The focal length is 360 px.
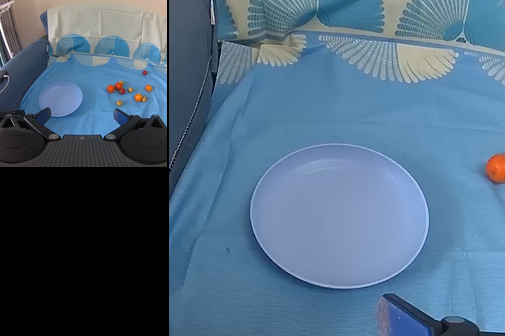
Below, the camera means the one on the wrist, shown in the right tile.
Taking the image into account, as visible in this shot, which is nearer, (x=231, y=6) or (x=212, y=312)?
(x=212, y=312)

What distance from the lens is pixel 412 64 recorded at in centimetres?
62.6

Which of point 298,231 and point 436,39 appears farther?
point 436,39

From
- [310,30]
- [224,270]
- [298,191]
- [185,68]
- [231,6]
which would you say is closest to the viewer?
[224,270]

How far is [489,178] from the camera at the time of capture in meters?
0.459

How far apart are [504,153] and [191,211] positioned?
0.433m

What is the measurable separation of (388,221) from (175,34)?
15.44 inches

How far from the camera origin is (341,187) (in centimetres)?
42.3

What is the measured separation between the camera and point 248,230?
0.380 m

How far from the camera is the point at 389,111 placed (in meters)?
0.537

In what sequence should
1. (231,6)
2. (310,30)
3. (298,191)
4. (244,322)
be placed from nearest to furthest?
(244,322) < (298,191) < (231,6) < (310,30)

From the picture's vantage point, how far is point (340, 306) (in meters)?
0.328

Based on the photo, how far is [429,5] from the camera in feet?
2.048

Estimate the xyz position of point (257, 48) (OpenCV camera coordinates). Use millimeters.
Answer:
(-137, -222, 627)

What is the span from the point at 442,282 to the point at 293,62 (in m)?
0.432

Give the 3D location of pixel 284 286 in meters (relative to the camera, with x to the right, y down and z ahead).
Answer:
(-0.049, 0.116, 0.337)

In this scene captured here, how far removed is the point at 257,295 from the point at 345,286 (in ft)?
0.282

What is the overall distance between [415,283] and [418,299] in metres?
0.019

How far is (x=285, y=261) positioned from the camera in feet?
1.148

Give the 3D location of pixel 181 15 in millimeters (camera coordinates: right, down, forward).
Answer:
(-233, -251, 500)

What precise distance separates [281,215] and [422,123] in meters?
0.261

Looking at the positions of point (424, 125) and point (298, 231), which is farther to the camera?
point (424, 125)

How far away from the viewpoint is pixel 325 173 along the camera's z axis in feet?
1.423
